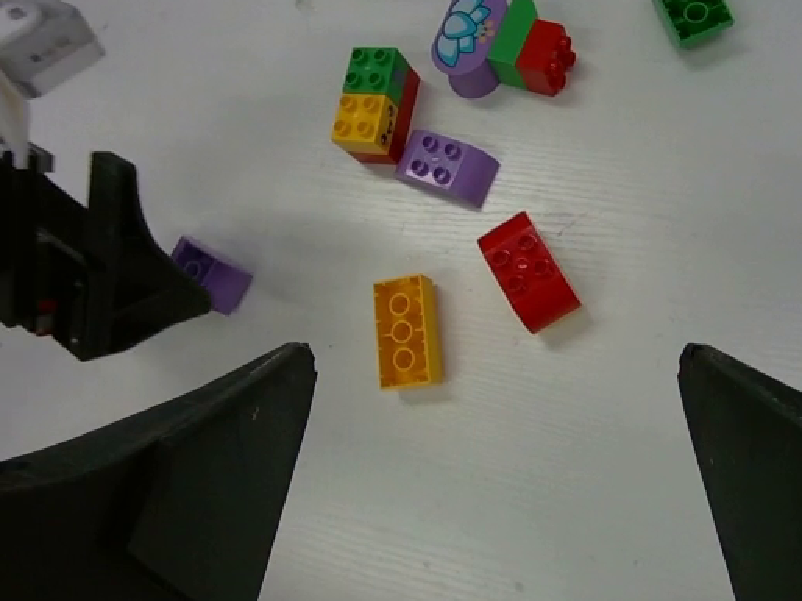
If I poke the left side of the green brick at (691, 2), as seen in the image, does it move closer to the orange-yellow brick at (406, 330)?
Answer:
No.
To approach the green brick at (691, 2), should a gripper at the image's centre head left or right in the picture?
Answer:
Right.
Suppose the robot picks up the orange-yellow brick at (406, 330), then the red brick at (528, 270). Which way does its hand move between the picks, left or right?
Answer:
Right.
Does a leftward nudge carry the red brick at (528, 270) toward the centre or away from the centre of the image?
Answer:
Toward the centre.
